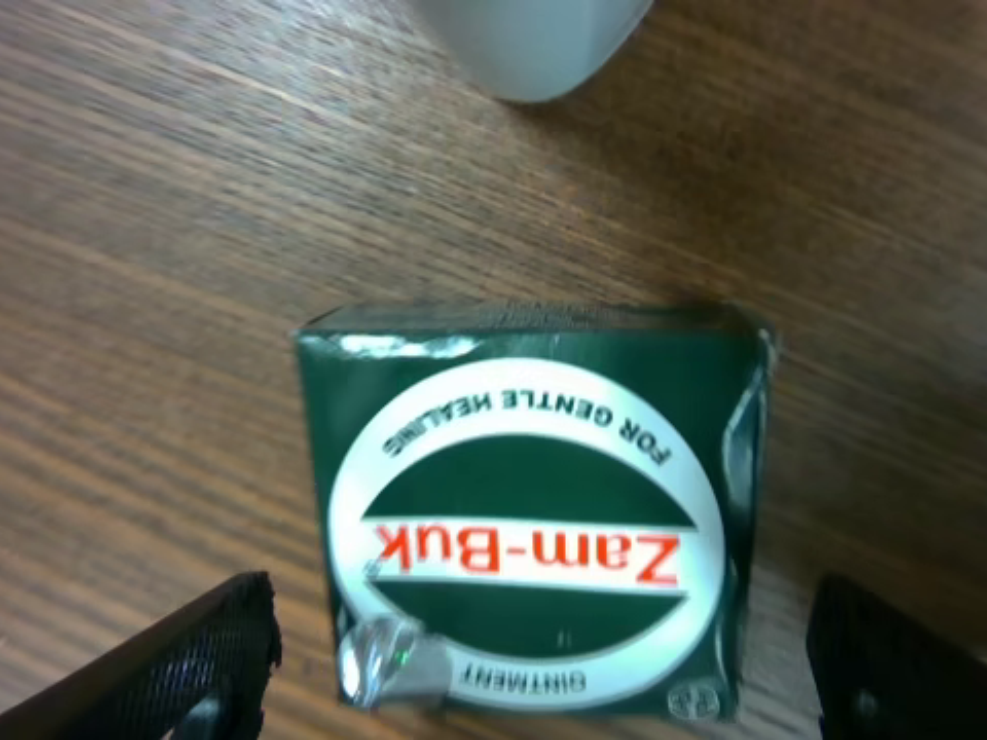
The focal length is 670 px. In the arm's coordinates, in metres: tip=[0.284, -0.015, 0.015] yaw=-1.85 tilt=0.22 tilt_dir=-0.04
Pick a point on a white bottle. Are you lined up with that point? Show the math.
White bottle: pixel (529, 44)
Going straight down, the gripper lands at: (540, 607)
Gap right in the image ≈ -0.004 m
Gap up in the image ≈ 0.080 m
Image right, in the arm's axes = (cos(yaw), sin(yaw)) = (cos(-1.85), sin(-1.85)) = (-0.276, -0.961)
Image up, in the arm's axes = (-sin(yaw), cos(yaw)) = (0.961, -0.276)
Move = gap right × image right + gap up × image up = -0.004 × (-0.276, -0.961) + 0.080 × (0.961, -0.276) = (0.078, -0.018) m
Target = tip + move = (0.284, -0.015) + (0.078, -0.018) = (0.362, -0.033) m
Length of the move = √(0.078² + (-0.018)²) = 0.080 m
Lined up (within 0.02 m)? 0.080 ≥ 0.02, so no
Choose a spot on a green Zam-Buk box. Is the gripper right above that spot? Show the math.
Green Zam-Buk box: pixel (537, 432)
Going straight down, the gripper lands at: (540, 607)
Gap right in the image ≈ 0.000 m
Gap up in the image ≈ 0.027 m
Image right, in the arm's axes = (cos(yaw), sin(yaw)) = (cos(-1.85), sin(-1.85)) = (-0.276, -0.961)
Image up, in the arm's axes = (-sin(yaw), cos(yaw)) = (0.961, -0.276)
Move = gap right × image right + gap up × image up = 0.000 × (-0.276, -0.961) + 0.027 × (0.961, -0.276) = (0.026, -0.007) m
Target = tip + move = (0.284, -0.015) + (0.026, -0.007) = (0.310, -0.022) m
Length of the move = √(0.026² + (-0.007)²) = 0.027 m
Lined up (within 0.02 m)? 0.027 ≥ 0.02, so no
